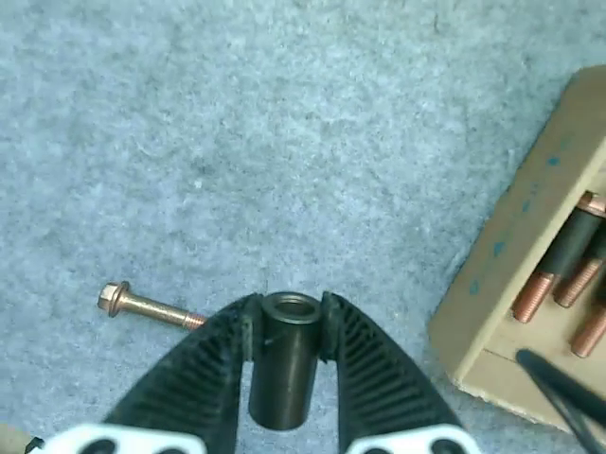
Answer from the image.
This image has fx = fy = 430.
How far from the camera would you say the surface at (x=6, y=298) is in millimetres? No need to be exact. Roughly 241mm.
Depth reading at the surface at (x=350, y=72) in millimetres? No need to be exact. 202mm or so.
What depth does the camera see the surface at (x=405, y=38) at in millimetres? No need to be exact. That's 198mm.
